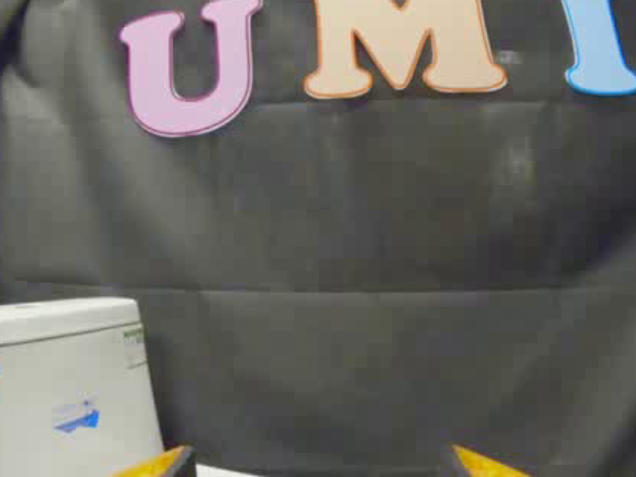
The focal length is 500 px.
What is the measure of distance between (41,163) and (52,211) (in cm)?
12.2

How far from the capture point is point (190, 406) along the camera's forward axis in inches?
33.84

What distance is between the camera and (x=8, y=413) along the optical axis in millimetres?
488

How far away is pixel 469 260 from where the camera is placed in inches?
31.98

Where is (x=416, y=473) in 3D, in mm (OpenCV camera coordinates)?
(181, 494, 809)

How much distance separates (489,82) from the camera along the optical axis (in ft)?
2.520

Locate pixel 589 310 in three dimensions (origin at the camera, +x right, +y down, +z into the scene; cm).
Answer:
(48.6, 14.2, 78.6)

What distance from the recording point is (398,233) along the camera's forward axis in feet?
2.706

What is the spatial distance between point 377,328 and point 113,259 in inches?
20.16

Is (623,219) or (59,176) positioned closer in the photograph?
(623,219)

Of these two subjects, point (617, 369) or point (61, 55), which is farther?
point (61, 55)

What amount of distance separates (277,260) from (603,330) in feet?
1.996

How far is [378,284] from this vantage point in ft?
2.730

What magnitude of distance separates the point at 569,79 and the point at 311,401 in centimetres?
80.0

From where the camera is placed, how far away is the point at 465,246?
0.811 metres

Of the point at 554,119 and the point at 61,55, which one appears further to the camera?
the point at 61,55

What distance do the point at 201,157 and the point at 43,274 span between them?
0.418 m

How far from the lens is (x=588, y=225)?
77.9 centimetres

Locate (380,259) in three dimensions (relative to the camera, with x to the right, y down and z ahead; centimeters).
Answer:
(10.5, 3.9, 83.2)

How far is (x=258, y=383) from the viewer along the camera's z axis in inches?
33.33

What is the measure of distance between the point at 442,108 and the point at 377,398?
58.2 centimetres
